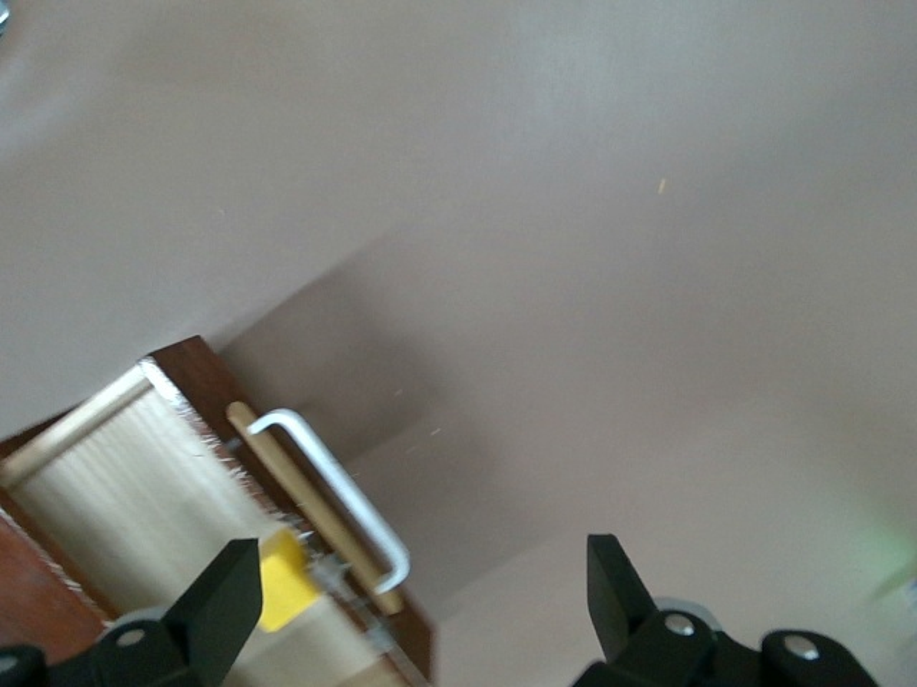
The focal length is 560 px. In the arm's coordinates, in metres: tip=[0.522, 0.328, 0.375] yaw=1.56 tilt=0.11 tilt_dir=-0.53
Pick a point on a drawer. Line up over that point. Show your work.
Drawer: at (129, 488)
Going straight down, the gripper lands at: (468, 324)
Gap right in the picture ≈ -0.270 m
Gap up in the picture ≈ -0.110 m
Picture right, in the arm's axes = (cos(yaw), sin(yaw)) = (cos(1.56), sin(1.56)) = (0.011, 1.000)
Picture up, in the arm's axes = (-sin(yaw), cos(yaw)) = (-1.000, 0.011)
Move = gap right × picture right + gap up × picture up = -0.270 × (0.011, 1.000) + (-0.110) × (-1.000, 0.011) = (0.107, -0.271) m
Goal = tip + move = (0.522, 0.328) + (0.107, -0.271) = (0.629, 0.057) m
Length of the move = √(0.107² + (-0.271)²) = 0.291 m
Lined up to begin with (within 0.02 m)? 0.291 ≥ 0.02, so no
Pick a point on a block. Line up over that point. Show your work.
Block: at (282, 584)
Going straight down, the gripper lands at: (468, 324)
Gap right in the picture ≈ -0.133 m
Gap up in the picture ≈ -0.164 m
Picture right, in the arm's axes = (cos(yaw), sin(yaw)) = (cos(1.56), sin(1.56)) = (0.011, 1.000)
Picture up, in the arm's axes = (-sin(yaw), cos(yaw)) = (-1.000, 0.011)
Move = gap right × picture right + gap up × picture up = -0.133 × (0.011, 1.000) + (-0.164) × (-1.000, 0.011) = (0.163, -0.135) m
Goal = tip + move = (0.522, 0.328) + (0.163, -0.135) = (0.685, 0.193) m
Length of the move = √(0.163² + (-0.135)²) = 0.212 m
Lined up to begin with (within 0.02 m)? 0.212 ≥ 0.02, so no
